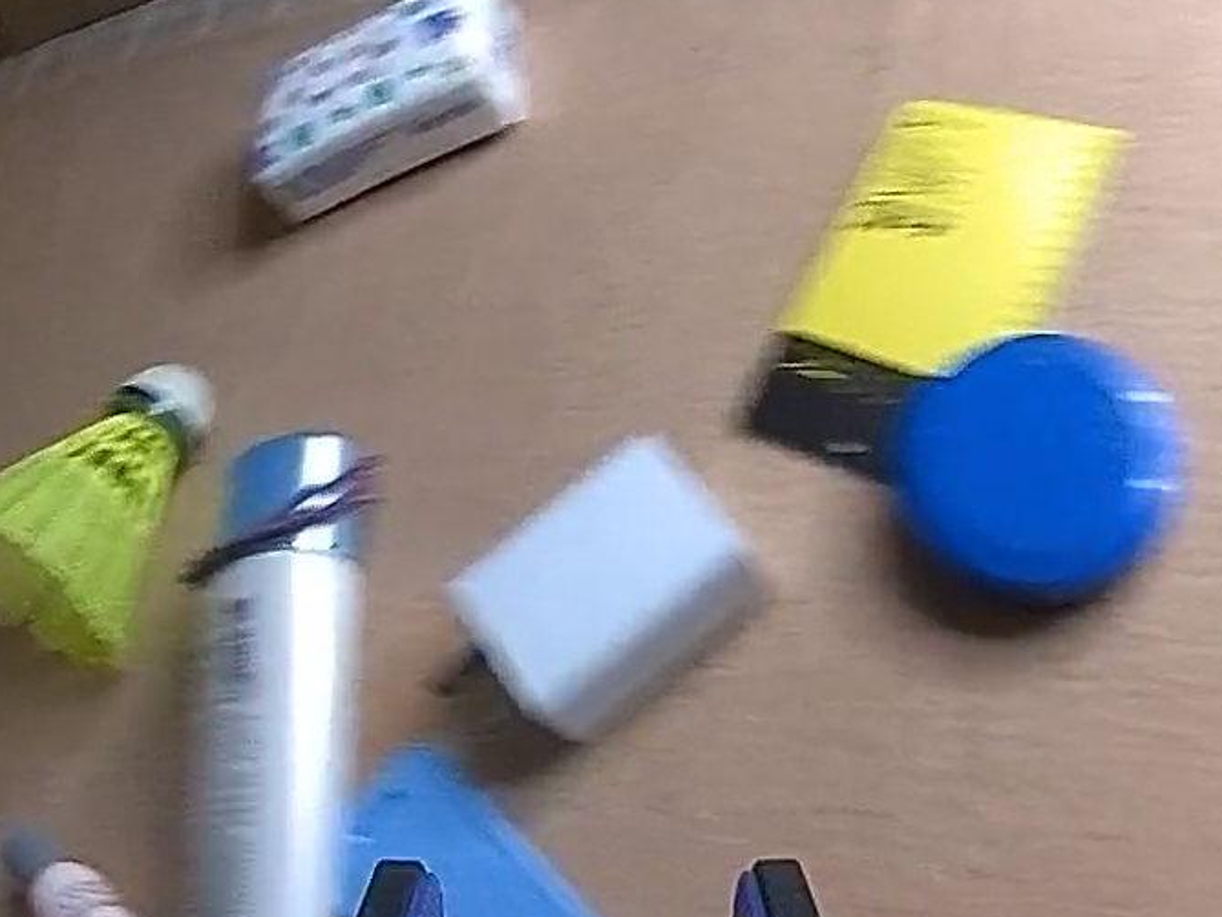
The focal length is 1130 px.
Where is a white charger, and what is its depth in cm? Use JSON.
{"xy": [607, 609], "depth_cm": 19.3}
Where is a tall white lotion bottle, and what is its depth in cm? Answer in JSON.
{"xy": [278, 691], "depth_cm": 21.8}
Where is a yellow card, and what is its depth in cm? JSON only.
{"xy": [963, 234], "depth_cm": 21.4}
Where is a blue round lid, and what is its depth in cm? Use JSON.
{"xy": [1036, 472], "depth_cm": 17.9}
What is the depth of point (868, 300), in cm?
21.8
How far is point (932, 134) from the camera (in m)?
0.227
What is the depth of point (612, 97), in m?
0.277
